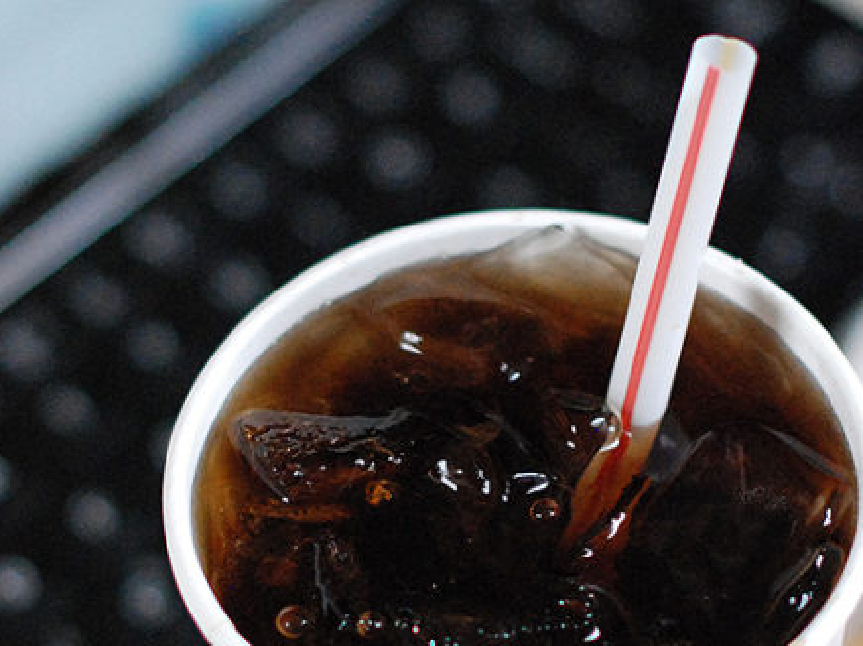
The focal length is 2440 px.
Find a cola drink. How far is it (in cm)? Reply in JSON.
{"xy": [479, 489], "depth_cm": 30.7}
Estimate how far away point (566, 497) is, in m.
0.314
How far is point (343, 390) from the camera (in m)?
0.327
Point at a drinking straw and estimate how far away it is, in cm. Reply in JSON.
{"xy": [666, 268], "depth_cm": 28.9}
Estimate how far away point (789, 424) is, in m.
0.316
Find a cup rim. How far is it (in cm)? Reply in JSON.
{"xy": [452, 245], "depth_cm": 32.8}
